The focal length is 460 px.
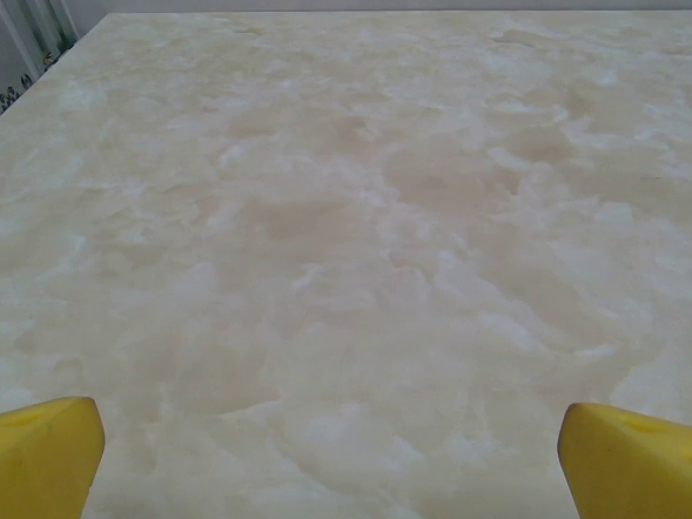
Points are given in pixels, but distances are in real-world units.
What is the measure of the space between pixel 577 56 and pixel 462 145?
147 mm

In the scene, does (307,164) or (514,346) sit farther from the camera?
(307,164)

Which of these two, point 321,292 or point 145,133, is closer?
point 321,292

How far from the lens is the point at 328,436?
0.516 ft

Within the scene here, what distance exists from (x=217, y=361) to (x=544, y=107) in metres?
0.250

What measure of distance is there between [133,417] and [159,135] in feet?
0.600

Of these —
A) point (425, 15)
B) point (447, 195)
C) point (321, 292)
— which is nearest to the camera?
point (321, 292)

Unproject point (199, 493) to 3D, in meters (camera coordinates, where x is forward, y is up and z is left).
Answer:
(0.145, -0.075, 0.047)

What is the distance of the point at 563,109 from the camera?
29.1 centimetres

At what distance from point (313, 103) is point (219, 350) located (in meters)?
0.186

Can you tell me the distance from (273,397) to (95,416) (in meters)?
0.081

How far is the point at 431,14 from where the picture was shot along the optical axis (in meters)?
0.396

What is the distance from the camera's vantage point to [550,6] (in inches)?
15.58

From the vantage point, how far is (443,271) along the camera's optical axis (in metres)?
0.205

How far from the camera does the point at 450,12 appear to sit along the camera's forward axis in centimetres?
39.6

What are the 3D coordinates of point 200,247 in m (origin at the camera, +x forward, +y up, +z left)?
(0.217, 0.006, 0.069)

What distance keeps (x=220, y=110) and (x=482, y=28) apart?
224 mm

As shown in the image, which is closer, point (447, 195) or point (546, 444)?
point (546, 444)

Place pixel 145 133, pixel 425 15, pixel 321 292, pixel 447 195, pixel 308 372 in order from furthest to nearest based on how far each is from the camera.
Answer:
pixel 425 15, pixel 145 133, pixel 447 195, pixel 321 292, pixel 308 372

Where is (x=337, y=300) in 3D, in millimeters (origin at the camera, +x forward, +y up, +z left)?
(196, -17, 4)

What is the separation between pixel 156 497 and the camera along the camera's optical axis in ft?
0.474

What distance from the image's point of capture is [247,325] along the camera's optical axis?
18.8 cm

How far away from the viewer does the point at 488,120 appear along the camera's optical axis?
0.285 metres
